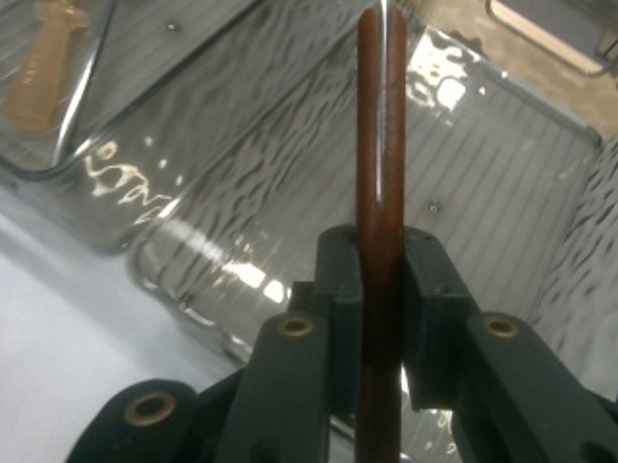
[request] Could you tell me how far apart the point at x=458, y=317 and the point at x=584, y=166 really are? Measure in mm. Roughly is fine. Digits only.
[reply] 252
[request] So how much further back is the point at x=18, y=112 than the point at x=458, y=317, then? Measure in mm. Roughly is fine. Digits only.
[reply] 134
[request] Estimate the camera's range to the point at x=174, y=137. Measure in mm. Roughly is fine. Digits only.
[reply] 179
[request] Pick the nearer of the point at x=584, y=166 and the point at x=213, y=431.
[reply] point at x=213, y=431
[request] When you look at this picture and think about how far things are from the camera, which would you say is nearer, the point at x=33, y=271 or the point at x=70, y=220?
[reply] point at x=70, y=220
